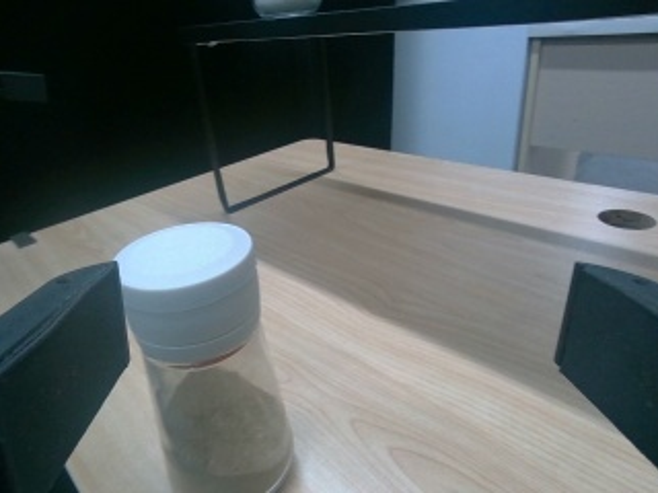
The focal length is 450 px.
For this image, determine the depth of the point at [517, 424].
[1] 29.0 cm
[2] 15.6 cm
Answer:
[1]
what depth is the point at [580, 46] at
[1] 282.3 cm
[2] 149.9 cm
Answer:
[2]
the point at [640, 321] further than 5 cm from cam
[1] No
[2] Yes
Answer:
[2]
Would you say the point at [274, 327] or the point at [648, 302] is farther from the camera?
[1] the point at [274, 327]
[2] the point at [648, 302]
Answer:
[1]
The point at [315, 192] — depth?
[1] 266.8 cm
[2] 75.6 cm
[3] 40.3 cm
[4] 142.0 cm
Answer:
[2]
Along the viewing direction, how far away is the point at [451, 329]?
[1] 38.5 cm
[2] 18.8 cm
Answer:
[1]
